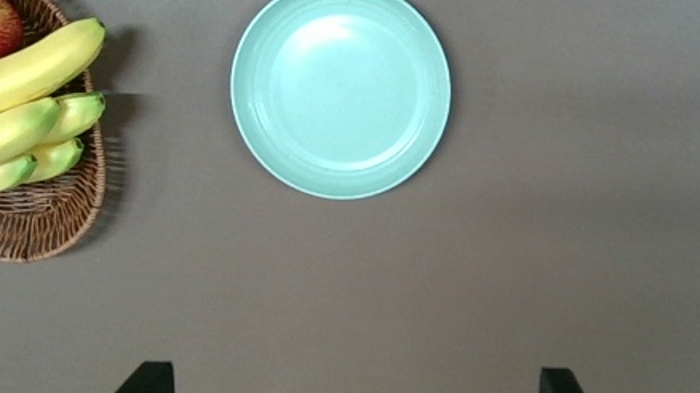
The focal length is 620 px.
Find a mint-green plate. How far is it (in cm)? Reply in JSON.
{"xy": [339, 69], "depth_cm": 57.1}
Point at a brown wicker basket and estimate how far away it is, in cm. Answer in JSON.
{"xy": [27, 224], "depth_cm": 61.2}
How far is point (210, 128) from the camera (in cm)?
59.4
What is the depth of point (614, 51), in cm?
56.2
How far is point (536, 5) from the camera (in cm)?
55.5
